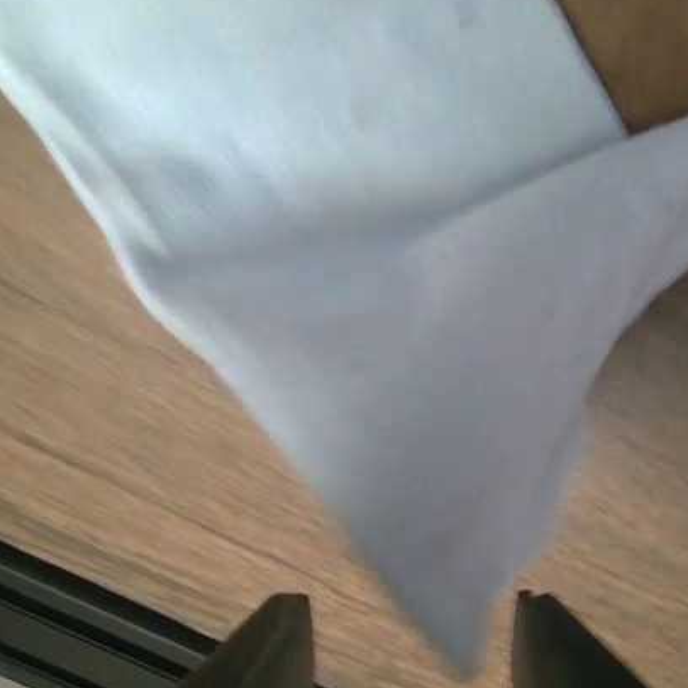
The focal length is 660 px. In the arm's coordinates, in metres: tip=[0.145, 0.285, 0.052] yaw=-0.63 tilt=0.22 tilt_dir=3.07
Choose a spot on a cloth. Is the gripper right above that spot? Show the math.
Cloth: at (380, 199)
Going straight down, the gripper lands at: (446, 480)
Gap right in the picture ≈ -0.014 m
Gap up in the picture ≈ 0.051 m
Picture right, in the arm's axes = (cos(yaw), sin(yaw)) = (cos(-0.63), sin(-0.63)) = (0.808, -0.589)
Picture up, in the arm's axes = (-sin(yaw), cos(yaw)) = (0.589, 0.808)
Move = gap right * picture right + gap up * picture up = -0.014 * (0.808, -0.589) + 0.051 * (0.589, 0.808) = (0.019, 0.049) m
Target = tip + move = (0.145, 0.285) + (0.019, 0.049) = (0.164, 0.334) m
Distance to move = sqrt(0.019^2 + 0.049^2) = 0.053 m
Lined up (within 0.02 m)? 0.053 >= 0.02, so no
